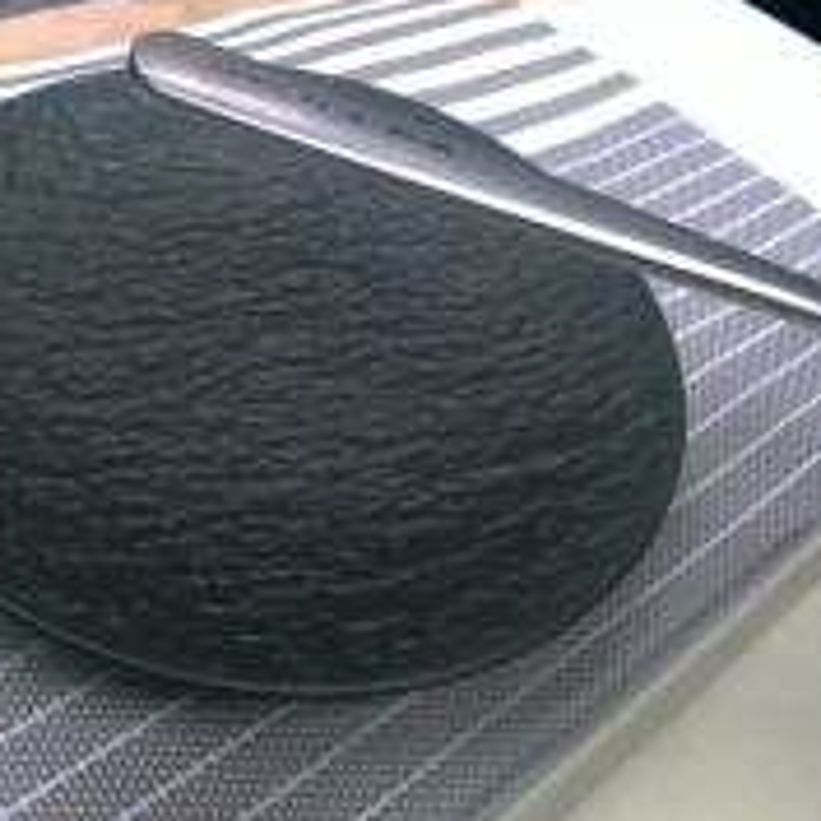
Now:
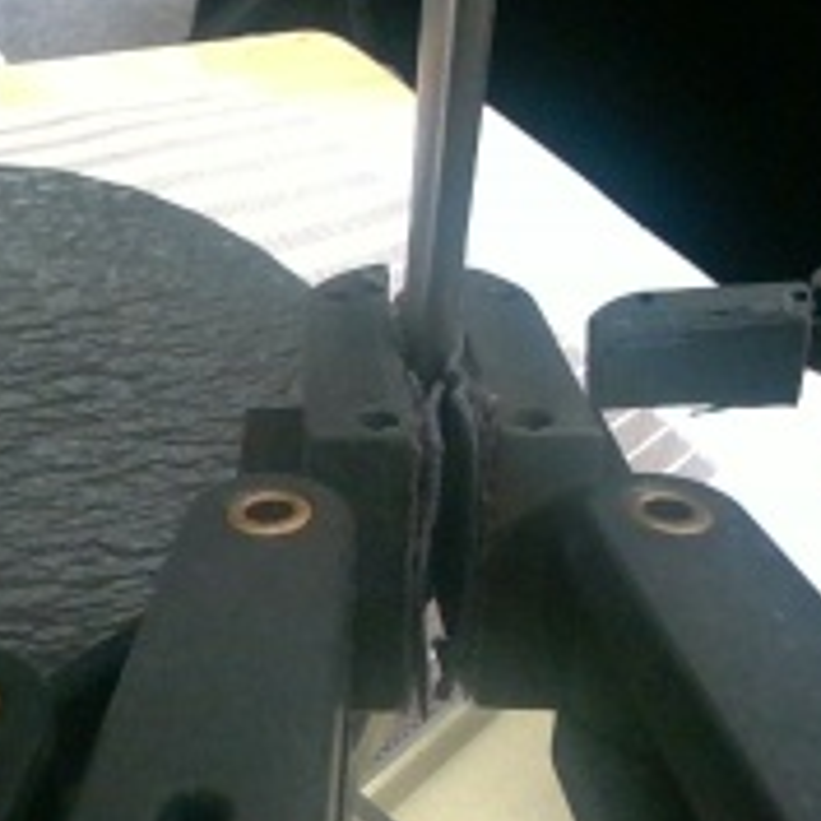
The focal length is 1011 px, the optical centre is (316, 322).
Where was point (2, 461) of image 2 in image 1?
[229, 356]
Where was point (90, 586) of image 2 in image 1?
[333, 479]
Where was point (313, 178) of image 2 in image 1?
[516, 62]
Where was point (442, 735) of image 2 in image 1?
[732, 630]
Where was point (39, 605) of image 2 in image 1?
[282, 497]
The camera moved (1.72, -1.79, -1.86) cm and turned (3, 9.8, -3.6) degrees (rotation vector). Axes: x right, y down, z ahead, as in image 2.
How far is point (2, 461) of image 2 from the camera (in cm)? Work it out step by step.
Same point in image 1: (229, 356)
Lens distortion: small
With the camera's turn undone = (229, 356) rotated by (-3, -9.8, 3.6) degrees = (46, 400)
Disparity in y = 400 - 461 = -61 px
Pixels from centre = 400 - 322 = 78 px
Depth = (focal length × move down - pixels from centre × move ahead) / disparity = (1011 × (-1.79) - 78 × (-1.86)) / (-61) = (-1809.69 - (-145.08)) / (-61) = -1664.61 / (-61) = 27.3 cm
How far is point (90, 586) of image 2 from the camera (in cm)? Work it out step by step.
Same point in image 1: (333, 479)
Lens distortion: small
With the camera's turn undone = (333, 479) rotated by (-3, -9.8, 3.6) degrees = (146, 531)
Disparity in x = 146 - 90 = 56 px
Pixels from centre = 146 - 316 = -170 px
Depth = (focal length × move right - pixels from centre × move ahead) / disparity = (1011 × 1.72 - (-170) × (-1.86)) / 56 = (1738.92 - 316.2) / 56 = 1422.72 / 56 = 25.4 cm
